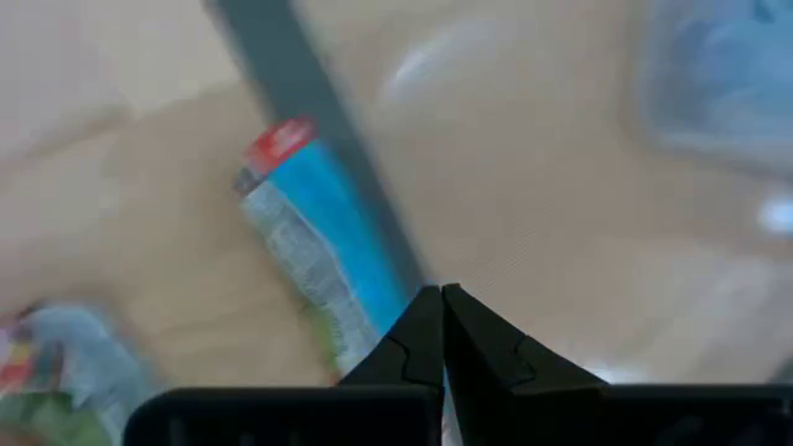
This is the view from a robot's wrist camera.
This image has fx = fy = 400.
<question>What's the distance between the gripper's fingertips and the blue bar near (315,242)? A rough figure will do.</question>
<answer>About 4 cm</answer>
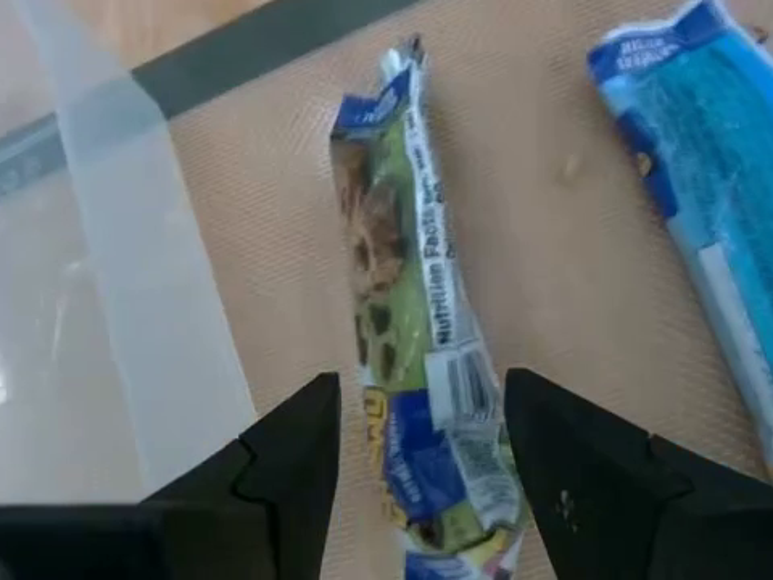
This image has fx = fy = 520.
<question>What's the distance between the gripper's fingertips and the green-and-blue granola bar? A rough figure will do.</question>
<answer>About 2 cm</answer>
